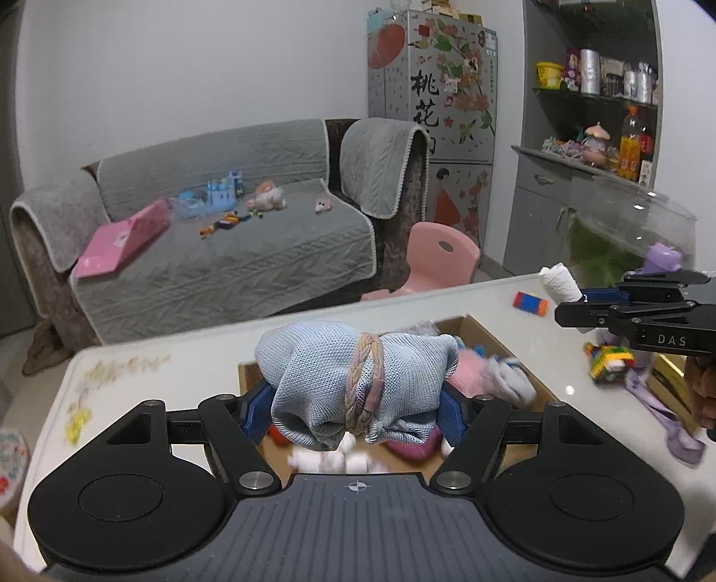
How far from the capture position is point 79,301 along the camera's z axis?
0.905 metres

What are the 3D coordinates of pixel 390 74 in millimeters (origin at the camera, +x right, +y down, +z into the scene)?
(149, -1035, 1244)

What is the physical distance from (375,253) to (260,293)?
1.442ft

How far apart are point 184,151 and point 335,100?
798 millimetres

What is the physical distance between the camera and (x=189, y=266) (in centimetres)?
101.1

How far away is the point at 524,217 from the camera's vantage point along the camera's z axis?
1.349m

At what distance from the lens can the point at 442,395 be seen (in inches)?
4.99

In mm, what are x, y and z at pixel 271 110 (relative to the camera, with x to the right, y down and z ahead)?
(-423, -962, 1420)

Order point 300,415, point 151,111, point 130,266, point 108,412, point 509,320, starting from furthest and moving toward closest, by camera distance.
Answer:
1. point 151,111
2. point 130,266
3. point 509,320
4. point 108,412
5. point 300,415

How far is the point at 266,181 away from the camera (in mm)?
1444

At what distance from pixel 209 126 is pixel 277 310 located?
99.9 centimetres

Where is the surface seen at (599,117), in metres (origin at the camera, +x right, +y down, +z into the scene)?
(1.102, -0.852, 1.038)

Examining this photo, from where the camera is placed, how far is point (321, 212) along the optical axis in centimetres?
123.1

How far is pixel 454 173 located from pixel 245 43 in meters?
1.216

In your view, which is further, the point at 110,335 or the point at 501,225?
the point at 501,225

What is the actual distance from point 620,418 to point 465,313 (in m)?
0.319

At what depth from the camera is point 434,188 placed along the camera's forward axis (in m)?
1.397

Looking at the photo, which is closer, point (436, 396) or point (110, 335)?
point (436, 396)

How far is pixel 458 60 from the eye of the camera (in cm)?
111.2

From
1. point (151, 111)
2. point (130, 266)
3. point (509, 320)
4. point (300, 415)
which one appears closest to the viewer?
point (300, 415)

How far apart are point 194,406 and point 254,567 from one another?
40.6 centimetres

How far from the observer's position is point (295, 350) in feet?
0.401

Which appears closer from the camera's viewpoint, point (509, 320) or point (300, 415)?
point (300, 415)
